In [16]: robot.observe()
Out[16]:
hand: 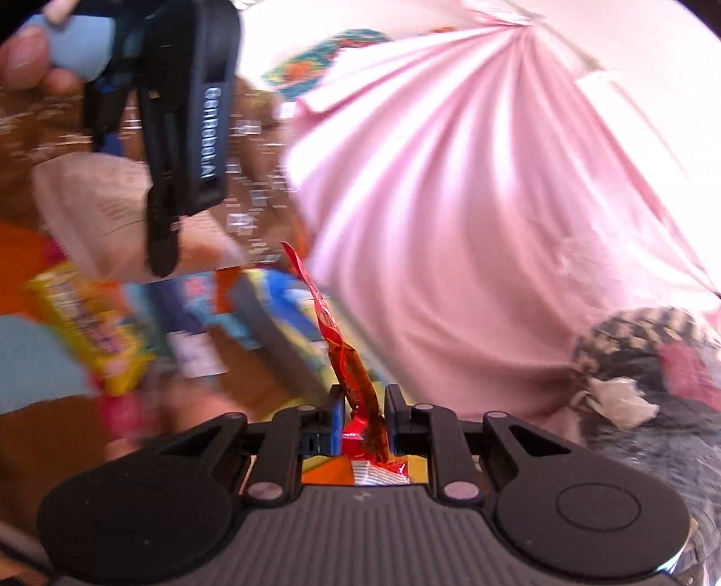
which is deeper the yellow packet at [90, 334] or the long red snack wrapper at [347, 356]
yellow packet
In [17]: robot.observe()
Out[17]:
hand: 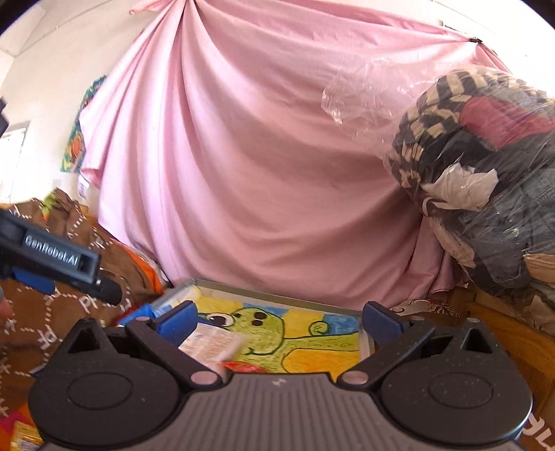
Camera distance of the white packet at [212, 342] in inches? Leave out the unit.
13
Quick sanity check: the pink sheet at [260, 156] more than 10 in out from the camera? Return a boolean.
true
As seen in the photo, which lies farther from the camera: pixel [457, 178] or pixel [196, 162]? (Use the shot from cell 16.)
pixel [457, 178]
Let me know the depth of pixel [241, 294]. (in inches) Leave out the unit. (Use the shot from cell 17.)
19
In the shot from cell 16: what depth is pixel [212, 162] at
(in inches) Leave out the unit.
4
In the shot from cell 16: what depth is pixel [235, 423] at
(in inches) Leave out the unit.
3
